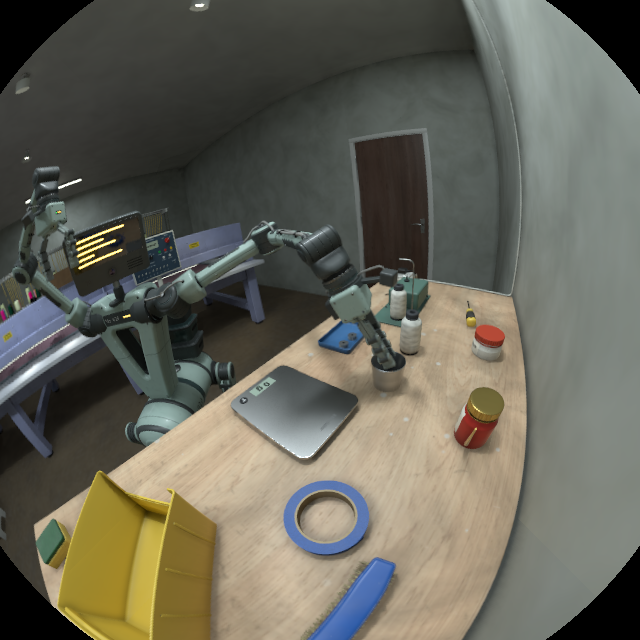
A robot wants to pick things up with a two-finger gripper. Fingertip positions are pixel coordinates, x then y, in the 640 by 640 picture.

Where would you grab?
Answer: [[458, 403], [502, 424]]

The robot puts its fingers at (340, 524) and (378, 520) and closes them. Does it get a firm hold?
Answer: Yes

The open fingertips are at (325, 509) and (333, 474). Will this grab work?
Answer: Yes

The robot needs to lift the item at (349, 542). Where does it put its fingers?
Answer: [[280, 531], [309, 524]]

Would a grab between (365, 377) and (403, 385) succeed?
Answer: Yes

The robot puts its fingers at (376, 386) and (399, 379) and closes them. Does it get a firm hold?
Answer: No

